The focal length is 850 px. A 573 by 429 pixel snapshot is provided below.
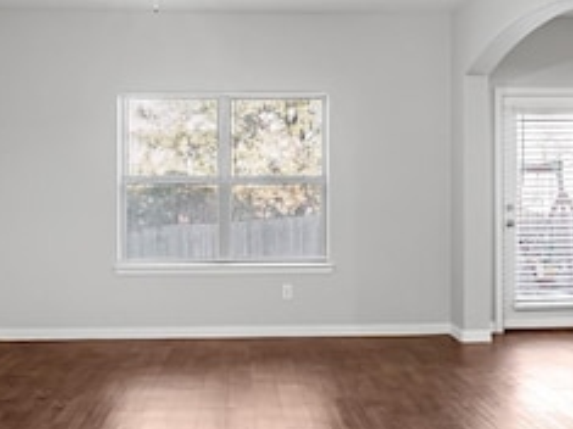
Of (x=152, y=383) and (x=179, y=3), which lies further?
(x=179, y=3)

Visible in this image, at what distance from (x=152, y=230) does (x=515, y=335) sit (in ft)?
10.4

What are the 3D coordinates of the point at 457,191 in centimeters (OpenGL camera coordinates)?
(140, 20, -703)

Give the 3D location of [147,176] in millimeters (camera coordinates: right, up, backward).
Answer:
(-1175, 325, -7215)

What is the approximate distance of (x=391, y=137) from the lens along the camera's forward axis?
7.24m

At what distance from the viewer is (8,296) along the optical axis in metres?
7.07

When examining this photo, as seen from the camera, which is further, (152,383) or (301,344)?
(301,344)

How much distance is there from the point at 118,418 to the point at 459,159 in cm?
366

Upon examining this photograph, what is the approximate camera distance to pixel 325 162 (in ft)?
23.8

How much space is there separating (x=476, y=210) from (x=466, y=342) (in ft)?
3.46

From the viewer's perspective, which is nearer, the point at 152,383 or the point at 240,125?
the point at 152,383

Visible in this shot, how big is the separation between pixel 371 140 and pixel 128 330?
102 inches

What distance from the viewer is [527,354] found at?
20.9 ft

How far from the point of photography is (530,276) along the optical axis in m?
7.50

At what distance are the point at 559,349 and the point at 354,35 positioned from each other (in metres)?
3.03

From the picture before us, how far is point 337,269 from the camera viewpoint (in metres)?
7.22

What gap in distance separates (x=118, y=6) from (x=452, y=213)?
324 centimetres

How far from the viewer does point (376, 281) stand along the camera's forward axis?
724 centimetres

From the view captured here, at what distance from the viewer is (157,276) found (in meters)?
7.13

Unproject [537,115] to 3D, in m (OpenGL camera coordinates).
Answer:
(2.21, 0.87, -7.50)

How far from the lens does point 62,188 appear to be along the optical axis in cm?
707
